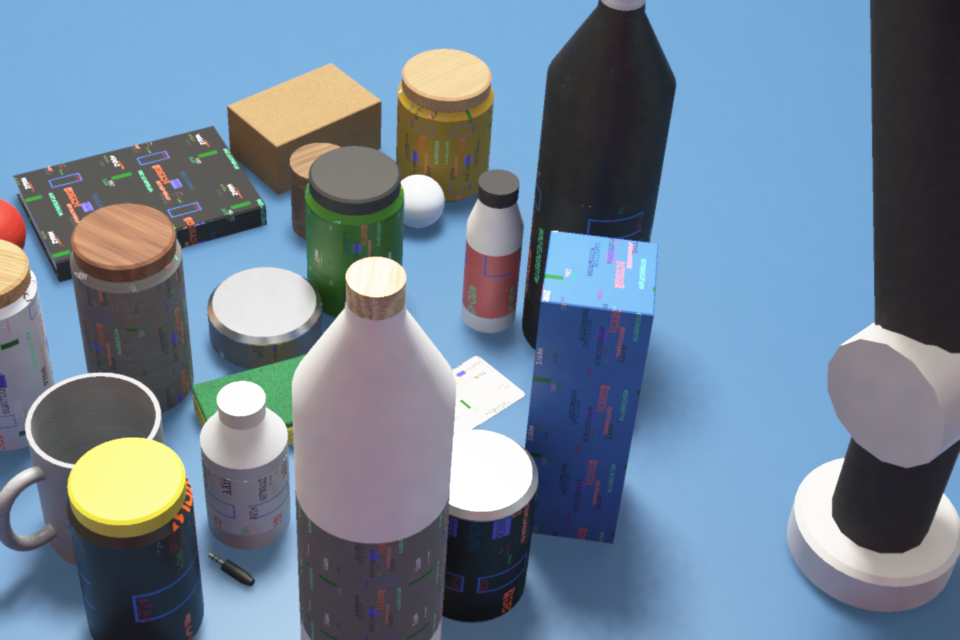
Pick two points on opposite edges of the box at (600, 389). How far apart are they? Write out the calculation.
True size ≈ 6.6 cm
Edges: (532, 380), (639, 394)
Apparent size = sqrt((639 - 532)^2 + (394 - 380)^2) = 108 px
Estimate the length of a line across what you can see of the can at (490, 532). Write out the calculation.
True size ≈ 12.4 cm
Edges: (485, 620), (497, 433)
Apparent size = sqrt((497 - 485)^2 + (620 - 433)^2) = 187 px
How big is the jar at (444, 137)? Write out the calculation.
True size ≈ 11.8 cm
Edges: (443, 193), (446, 49)
Apparent size = sqrt((446 - 443)^2 + (193 - 49)^2) = 144 px
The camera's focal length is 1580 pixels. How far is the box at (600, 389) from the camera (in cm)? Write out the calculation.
Depth = focal length * true size / apparent size = 1580 * 6.6 / 108 = 96.6 cm
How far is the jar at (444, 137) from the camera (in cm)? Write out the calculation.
Depth = focal length * true size / apparent size = 1580 * 11.8 / 144 = 129.5 cm
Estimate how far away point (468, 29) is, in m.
1.528
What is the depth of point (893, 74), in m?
0.846
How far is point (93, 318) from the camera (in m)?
1.065
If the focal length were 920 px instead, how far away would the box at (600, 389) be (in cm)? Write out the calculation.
Depth = focal length * true size / apparent size = 920 * 6.6 / 108 = 56.2 cm
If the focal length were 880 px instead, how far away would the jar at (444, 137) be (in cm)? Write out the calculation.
Depth = focal length * true size / apparent size = 880 * 11.8 / 144 = 72.1 cm
